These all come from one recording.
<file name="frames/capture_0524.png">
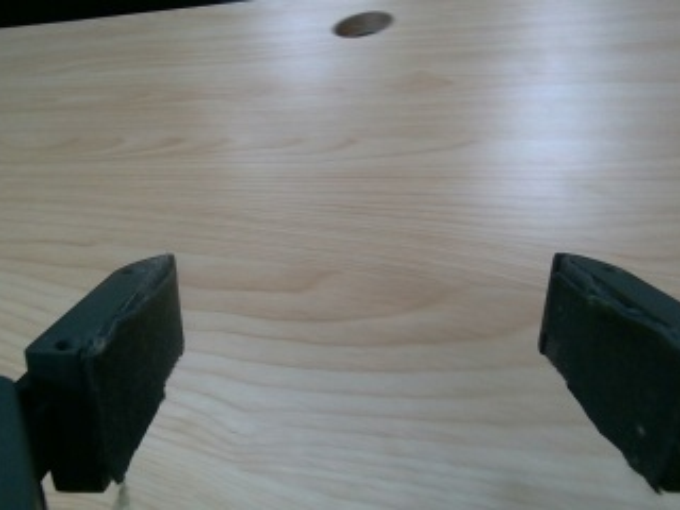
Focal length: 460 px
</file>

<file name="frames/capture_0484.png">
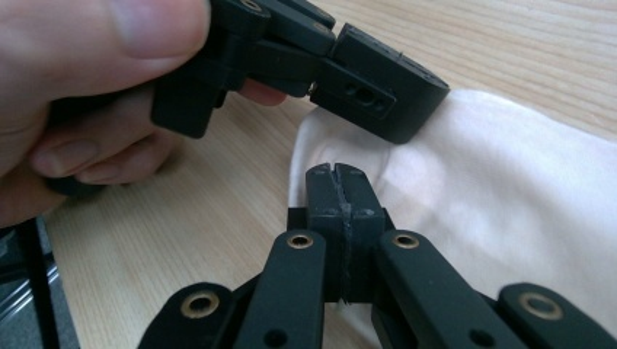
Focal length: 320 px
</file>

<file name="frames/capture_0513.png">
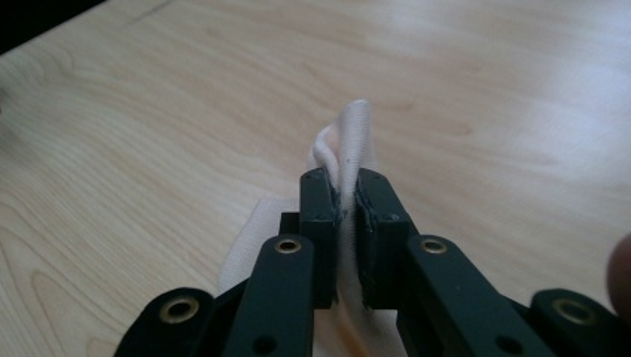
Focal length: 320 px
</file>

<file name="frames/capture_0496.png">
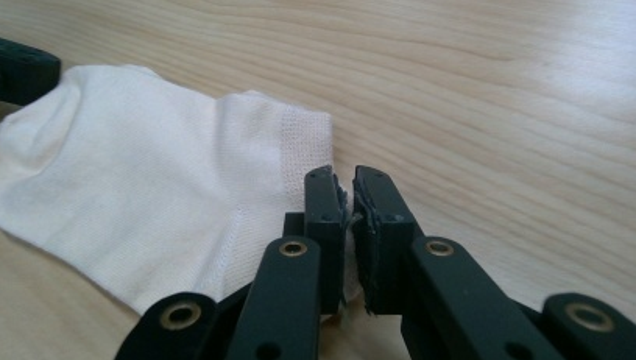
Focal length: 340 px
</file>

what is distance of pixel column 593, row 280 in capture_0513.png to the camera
14.9cm
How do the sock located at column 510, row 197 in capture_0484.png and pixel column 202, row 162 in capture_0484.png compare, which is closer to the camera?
the sock located at column 510, row 197 in capture_0484.png
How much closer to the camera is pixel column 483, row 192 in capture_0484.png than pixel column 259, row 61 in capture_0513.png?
17.4cm
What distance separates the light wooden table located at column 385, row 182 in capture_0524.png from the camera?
23.3cm
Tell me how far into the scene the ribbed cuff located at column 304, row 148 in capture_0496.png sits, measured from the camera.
10.2cm
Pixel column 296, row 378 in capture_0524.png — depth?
16.6cm
